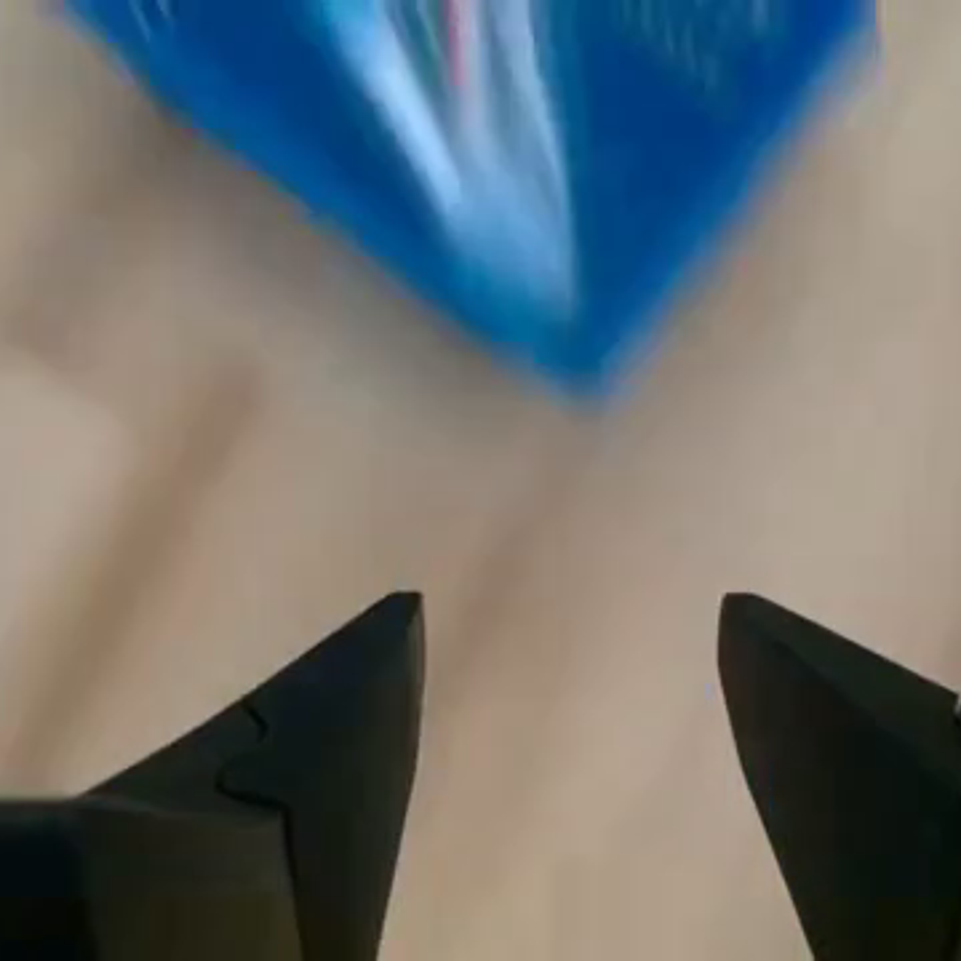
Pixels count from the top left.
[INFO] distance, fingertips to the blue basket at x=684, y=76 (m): 0.136
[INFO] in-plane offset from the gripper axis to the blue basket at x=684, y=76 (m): right by 0.030 and up by 0.076
